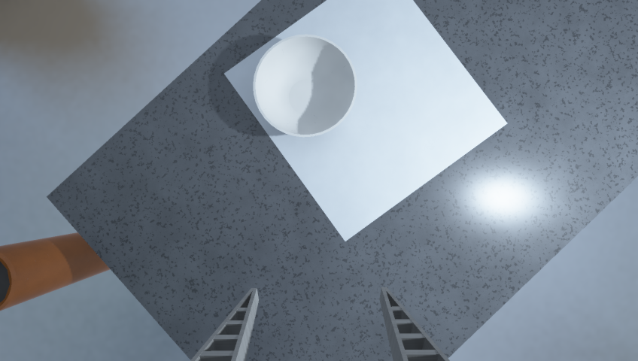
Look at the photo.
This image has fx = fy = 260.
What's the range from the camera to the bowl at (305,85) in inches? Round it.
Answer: Roughly 14 inches.
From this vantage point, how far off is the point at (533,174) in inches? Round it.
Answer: Depth: 14 inches.
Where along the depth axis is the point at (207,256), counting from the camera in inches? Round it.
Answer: Estimated at 14 inches.
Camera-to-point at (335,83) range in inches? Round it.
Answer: About 14 inches from the camera.
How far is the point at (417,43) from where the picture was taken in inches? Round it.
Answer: Roughly 15 inches.
